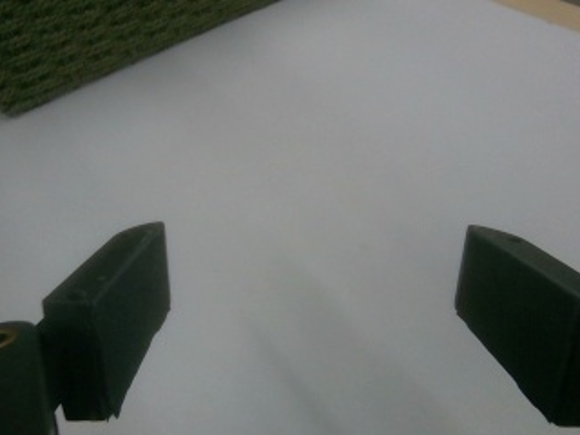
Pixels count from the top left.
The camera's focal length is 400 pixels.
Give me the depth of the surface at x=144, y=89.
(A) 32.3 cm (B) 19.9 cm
A
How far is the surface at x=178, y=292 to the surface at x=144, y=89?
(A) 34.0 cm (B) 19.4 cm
B
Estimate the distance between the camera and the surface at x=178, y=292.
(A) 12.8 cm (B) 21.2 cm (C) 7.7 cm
B
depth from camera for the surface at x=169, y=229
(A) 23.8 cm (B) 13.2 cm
A
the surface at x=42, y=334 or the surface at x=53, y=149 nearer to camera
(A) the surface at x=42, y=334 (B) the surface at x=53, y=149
A
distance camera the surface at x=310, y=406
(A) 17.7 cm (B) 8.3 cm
A
